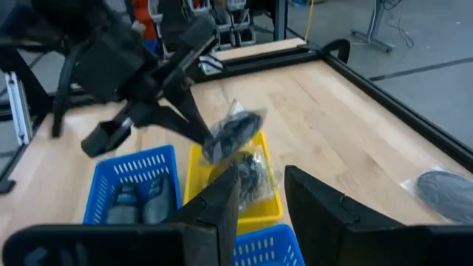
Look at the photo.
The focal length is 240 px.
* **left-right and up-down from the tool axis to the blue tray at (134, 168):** 169 millimetres to the left; 121 millimetres down
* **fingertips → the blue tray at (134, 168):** 308 millimetres
